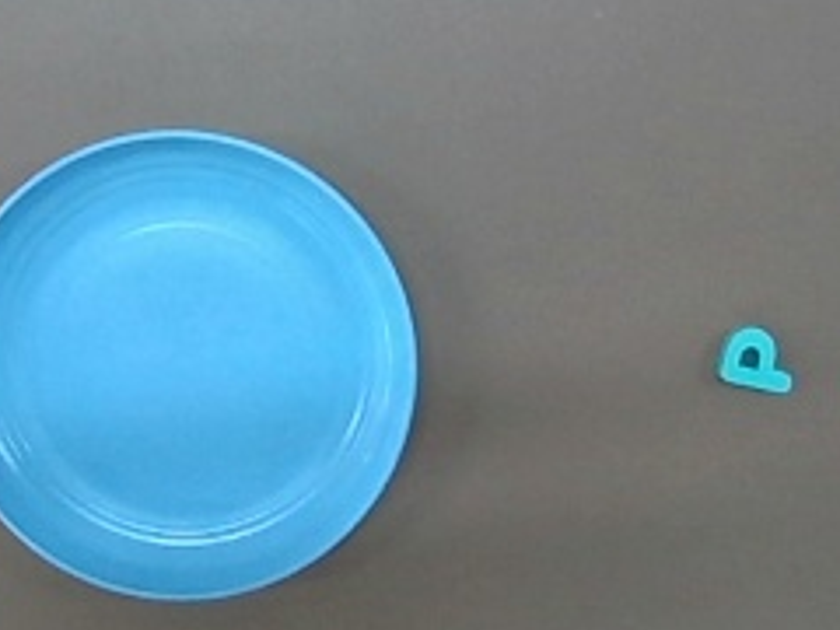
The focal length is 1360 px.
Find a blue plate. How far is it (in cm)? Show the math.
Location: (180, 334)
Edges: (178, 134), (178, 600)
Size in pixels = 600 - 134 = 466 px
Real size ~ 19.6 cm
Distance from the camera = focal length * real size / size in pixels = 1360 * 19.6 / 466 = 57.2 cm
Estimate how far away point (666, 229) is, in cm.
58.0
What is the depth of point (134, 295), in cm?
57.9
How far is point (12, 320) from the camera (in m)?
0.577
